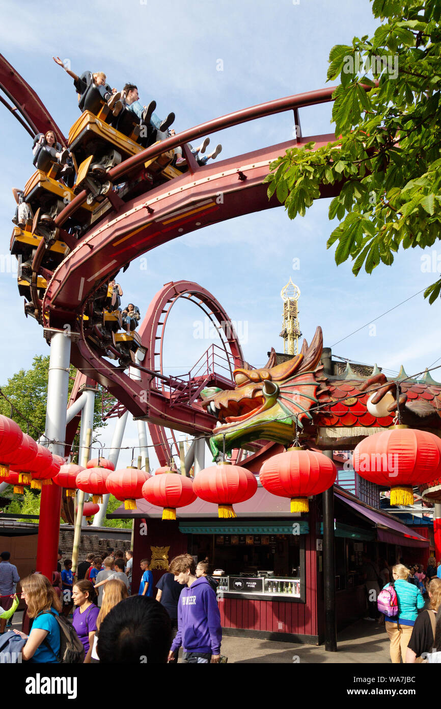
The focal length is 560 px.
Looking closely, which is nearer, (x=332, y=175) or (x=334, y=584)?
(x=332, y=175)

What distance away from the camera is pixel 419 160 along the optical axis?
4215 mm

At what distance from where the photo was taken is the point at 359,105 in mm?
3713

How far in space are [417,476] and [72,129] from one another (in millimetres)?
10503

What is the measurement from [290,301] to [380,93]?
2033 inches

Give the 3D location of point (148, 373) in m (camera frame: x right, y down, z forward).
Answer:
(-2.23, 0.58, 17.45)

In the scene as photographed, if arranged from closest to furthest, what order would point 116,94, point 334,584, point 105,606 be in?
point 105,606 → point 334,584 → point 116,94

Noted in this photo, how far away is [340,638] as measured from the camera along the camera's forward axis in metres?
11.3

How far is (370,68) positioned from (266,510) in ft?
28.6

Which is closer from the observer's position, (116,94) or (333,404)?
(333,404)

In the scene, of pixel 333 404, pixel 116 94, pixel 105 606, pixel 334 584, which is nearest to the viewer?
pixel 105 606

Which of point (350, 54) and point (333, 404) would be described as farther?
point (333, 404)

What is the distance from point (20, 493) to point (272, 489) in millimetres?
6216

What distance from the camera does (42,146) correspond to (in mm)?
12898

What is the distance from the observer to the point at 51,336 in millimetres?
13156

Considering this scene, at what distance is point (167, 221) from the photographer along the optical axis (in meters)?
11.1

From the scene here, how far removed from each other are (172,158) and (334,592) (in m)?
9.36

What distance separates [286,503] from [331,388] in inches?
135

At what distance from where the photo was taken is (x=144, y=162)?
38.9ft

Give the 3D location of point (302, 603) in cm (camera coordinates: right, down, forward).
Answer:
(153, 465, 1053)

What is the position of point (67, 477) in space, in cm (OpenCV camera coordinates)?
(-295, 238, 1092)

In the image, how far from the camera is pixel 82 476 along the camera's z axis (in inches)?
408

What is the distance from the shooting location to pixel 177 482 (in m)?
8.39
